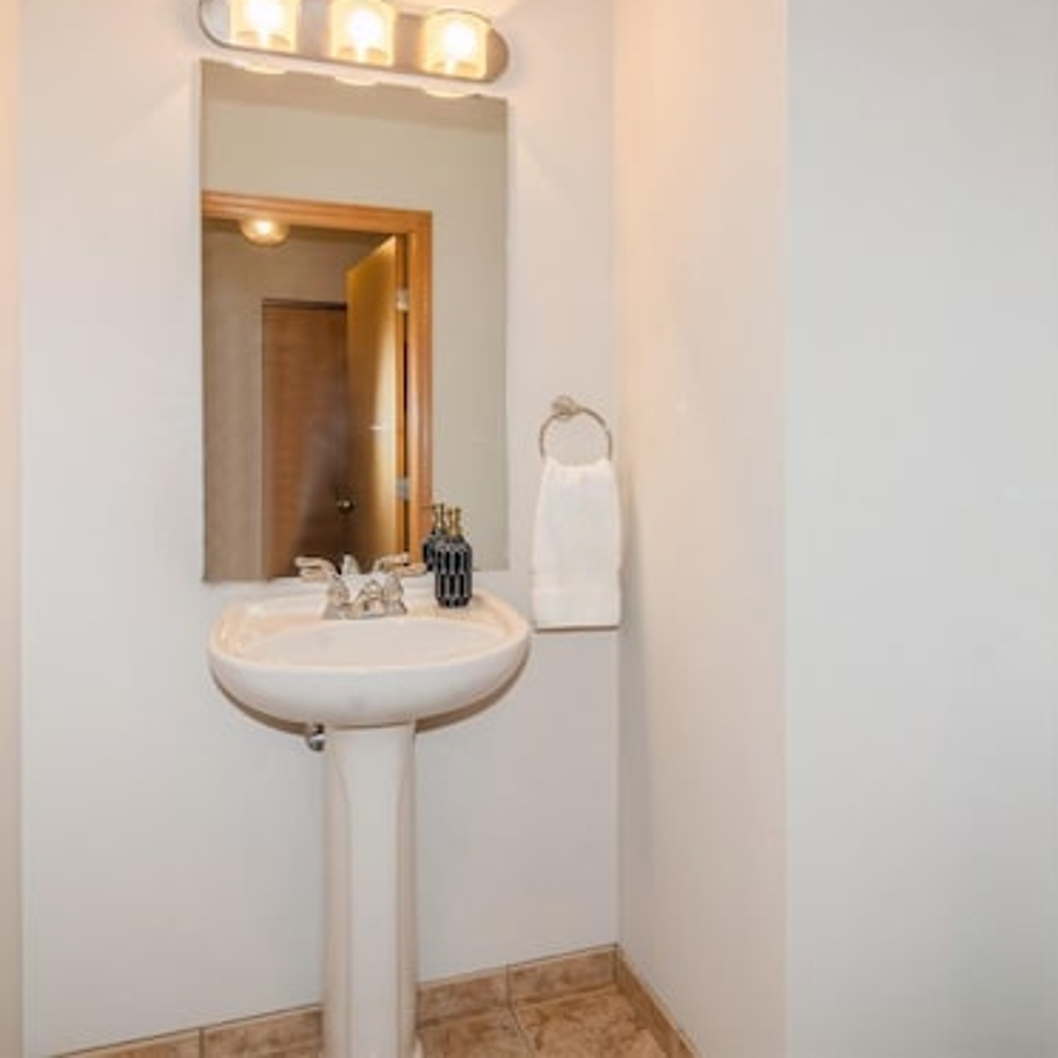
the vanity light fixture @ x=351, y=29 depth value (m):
2.00
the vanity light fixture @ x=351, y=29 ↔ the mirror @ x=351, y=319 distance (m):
0.53
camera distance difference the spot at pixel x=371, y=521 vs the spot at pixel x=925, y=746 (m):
0.42
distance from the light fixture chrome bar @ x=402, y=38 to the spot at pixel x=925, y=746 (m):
1.56
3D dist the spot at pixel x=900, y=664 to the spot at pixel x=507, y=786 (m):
0.90
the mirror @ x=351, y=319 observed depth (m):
2.05
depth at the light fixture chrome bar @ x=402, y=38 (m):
2.04
